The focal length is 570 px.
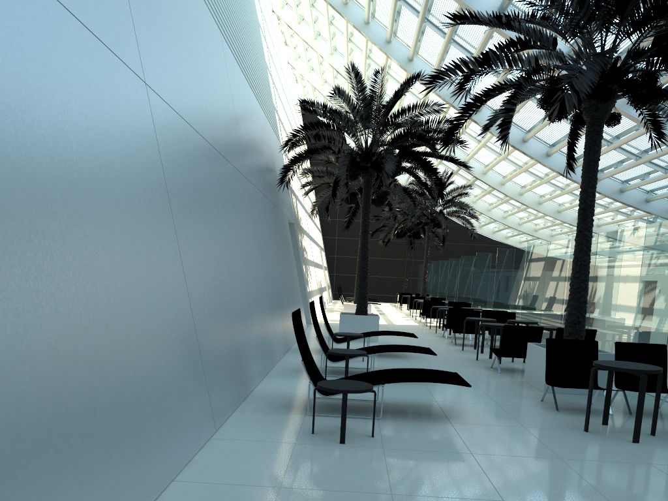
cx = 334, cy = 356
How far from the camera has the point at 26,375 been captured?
2627 millimetres

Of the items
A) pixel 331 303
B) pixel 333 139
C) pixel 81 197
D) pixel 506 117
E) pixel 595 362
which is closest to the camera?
pixel 81 197

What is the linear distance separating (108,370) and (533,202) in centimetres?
2557

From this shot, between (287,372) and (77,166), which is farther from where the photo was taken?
(287,372)

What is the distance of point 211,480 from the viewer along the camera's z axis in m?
4.27

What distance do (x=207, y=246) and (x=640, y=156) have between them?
50.4ft

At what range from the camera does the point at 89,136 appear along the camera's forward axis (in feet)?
12.3

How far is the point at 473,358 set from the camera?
12.1m

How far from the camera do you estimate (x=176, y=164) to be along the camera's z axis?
5720 millimetres

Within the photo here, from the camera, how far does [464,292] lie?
22.4 metres

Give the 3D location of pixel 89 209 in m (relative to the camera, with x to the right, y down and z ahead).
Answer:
(-1.54, -0.92, 3.57)

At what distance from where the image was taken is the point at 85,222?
349cm

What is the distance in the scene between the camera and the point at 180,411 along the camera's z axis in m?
4.63

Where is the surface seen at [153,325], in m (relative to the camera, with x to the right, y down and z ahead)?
(-1.38, -0.23, 4.35)

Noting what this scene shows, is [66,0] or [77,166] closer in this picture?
[77,166]

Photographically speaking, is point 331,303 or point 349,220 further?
point 331,303

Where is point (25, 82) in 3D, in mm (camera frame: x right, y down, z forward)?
(-1655, -1470, 3053)

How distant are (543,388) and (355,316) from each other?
6354mm

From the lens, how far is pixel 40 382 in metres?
2.73

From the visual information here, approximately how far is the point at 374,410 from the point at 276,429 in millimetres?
1014

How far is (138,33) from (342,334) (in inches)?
245

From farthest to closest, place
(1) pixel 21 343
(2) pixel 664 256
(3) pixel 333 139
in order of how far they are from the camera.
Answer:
(3) pixel 333 139 > (2) pixel 664 256 > (1) pixel 21 343

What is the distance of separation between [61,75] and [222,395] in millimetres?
3334
